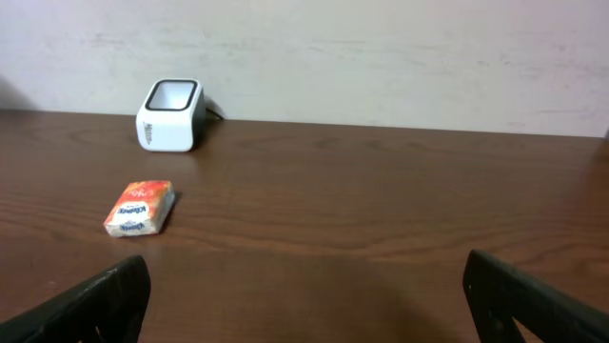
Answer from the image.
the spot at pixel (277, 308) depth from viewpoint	26.5 centimeters
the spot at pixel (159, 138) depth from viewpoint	48.3 centimeters
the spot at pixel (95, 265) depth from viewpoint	30.0 centimeters
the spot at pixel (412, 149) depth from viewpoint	52.7 centimeters
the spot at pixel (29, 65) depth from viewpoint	59.1 centimeters
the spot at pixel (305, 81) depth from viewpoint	56.9 centimeters
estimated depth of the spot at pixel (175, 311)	26.1 centimeters
